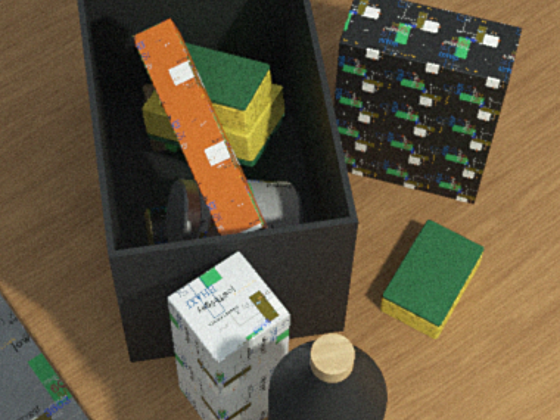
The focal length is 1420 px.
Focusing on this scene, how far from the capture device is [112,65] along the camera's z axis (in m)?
1.399

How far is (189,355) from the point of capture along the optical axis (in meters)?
1.173

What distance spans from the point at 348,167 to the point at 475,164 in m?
0.134

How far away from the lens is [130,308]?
1202mm

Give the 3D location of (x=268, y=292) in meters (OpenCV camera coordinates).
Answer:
(-0.009, 0.065, 1.120)

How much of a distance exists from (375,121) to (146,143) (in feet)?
0.803

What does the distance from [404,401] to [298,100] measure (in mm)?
307

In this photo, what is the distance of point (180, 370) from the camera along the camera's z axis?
4.077 ft

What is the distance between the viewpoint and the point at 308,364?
3.288 ft

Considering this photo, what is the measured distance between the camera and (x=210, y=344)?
109.9 centimetres

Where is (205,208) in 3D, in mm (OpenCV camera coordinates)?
(-64, -1, 1226)

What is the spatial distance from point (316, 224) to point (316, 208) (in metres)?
0.230

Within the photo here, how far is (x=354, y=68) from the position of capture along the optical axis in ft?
4.076

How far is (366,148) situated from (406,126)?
0.065 m

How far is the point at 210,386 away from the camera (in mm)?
1170

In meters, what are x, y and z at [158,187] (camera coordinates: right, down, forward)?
(-0.119, -0.022, 1.389)

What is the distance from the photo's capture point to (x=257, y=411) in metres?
1.254
